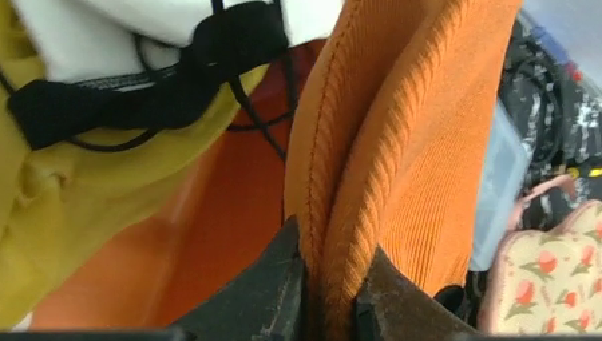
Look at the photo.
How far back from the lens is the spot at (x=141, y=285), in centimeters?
32.8 cm, roughly.
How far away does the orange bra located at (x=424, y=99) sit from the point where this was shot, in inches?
Maybe 4.6 in.
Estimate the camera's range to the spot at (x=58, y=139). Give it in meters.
Depth: 0.213 m.
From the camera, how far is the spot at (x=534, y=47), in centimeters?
The depth is 64.4 cm.
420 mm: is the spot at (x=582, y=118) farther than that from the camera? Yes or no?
yes
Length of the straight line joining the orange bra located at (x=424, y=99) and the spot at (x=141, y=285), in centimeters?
Roughly 25.3 cm in a straight line.
